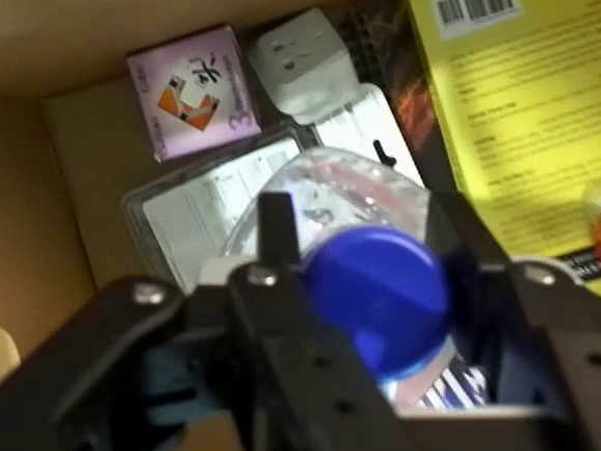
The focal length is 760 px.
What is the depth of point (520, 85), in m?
0.43
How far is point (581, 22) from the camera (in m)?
0.43
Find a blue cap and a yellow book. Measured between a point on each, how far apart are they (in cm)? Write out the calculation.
Blue cap: at (373, 278), depth ≈ 14.5 cm
Yellow book: at (549, 18), depth ≈ 42.8 cm
Gap in the image plane ≈ 18.6 cm
Depth gap = 42.8 - 14.5 = 28.3 cm
Straight-line distance = √(gap in the image plane² + depth gap²) = √(18.6² + 28.3²) = 33.9 cm
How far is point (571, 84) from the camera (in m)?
0.43
